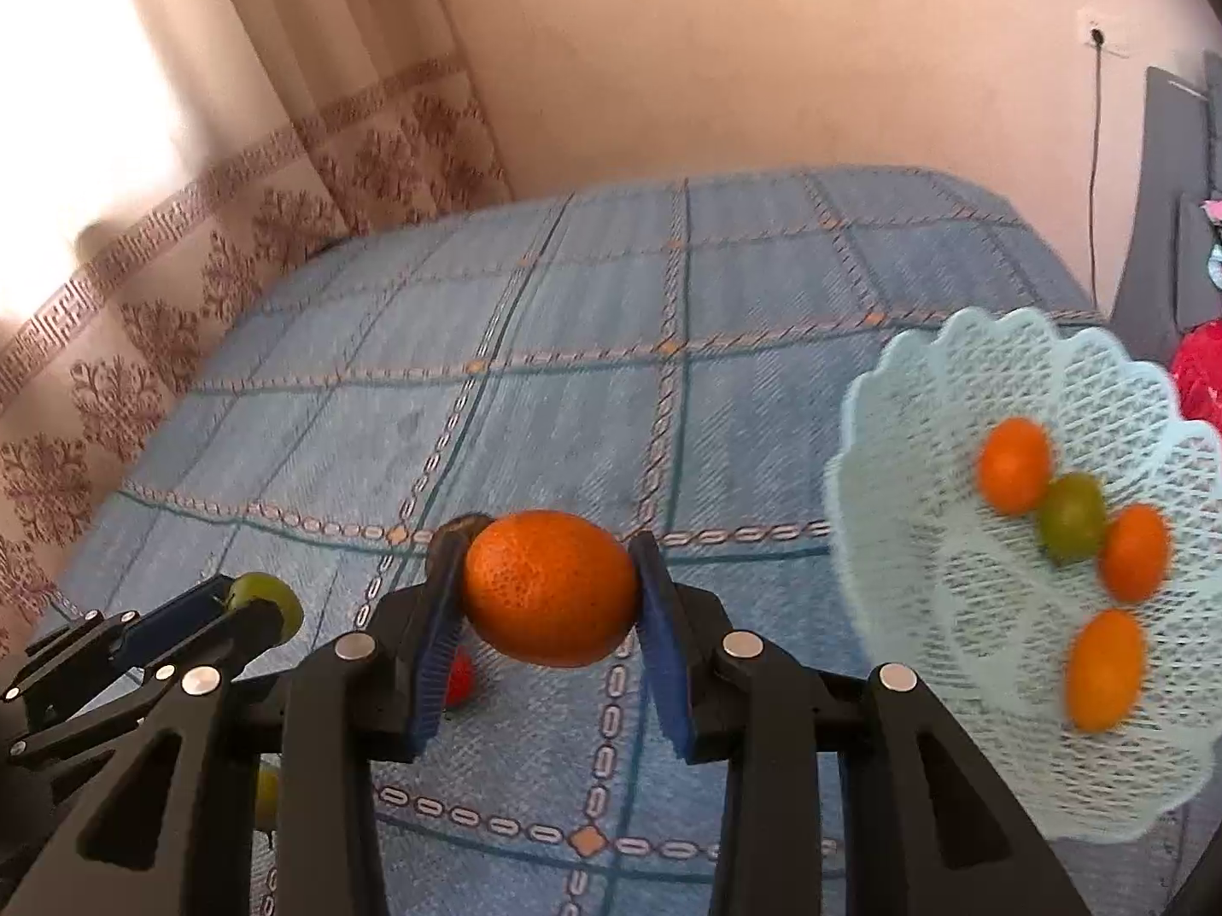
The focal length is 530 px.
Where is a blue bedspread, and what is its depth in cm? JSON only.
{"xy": [651, 355], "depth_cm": 30.0}
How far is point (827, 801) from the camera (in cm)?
11.9
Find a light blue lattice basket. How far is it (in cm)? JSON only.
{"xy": [950, 590], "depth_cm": 14.4}
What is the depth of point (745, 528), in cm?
20.6
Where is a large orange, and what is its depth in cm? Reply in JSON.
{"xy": [552, 594], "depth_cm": 9.6}
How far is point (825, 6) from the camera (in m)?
0.670
